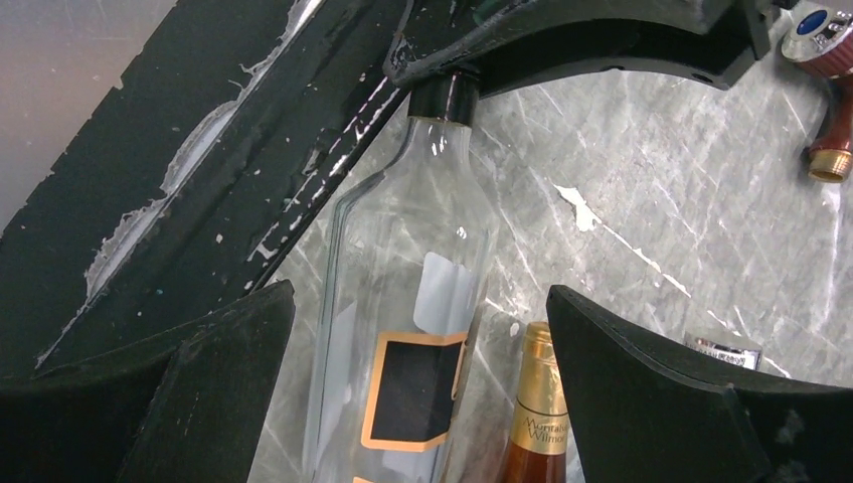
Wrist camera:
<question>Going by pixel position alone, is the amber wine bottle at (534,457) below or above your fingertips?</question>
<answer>below</answer>
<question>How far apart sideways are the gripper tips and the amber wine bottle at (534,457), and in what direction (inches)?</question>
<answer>2.2 inches to the right</answer>
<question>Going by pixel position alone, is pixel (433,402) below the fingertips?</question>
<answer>yes</answer>
